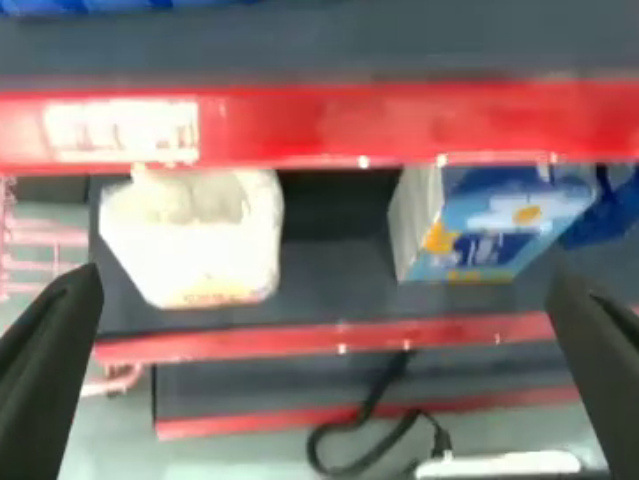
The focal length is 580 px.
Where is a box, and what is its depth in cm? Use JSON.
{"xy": [475, 216], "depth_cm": 51.2}
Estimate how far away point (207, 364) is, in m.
1.046
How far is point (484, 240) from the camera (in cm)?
56.4
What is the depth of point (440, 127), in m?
0.272
